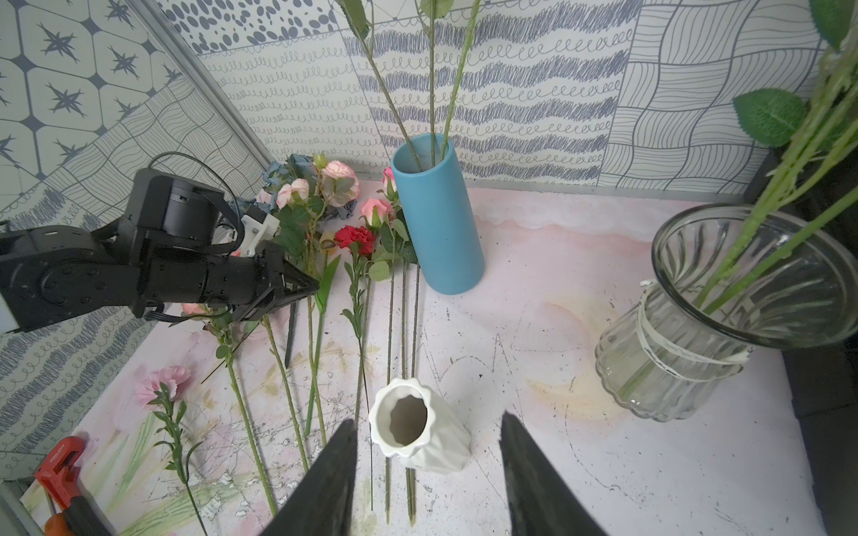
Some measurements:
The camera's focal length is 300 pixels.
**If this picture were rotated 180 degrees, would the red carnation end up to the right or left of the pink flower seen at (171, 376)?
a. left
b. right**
a. left

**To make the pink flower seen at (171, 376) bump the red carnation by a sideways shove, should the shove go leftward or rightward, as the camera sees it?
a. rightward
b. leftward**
a. rightward

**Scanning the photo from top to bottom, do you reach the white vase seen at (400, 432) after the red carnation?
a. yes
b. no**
a. yes

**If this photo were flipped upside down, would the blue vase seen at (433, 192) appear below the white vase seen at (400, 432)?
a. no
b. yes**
b. yes

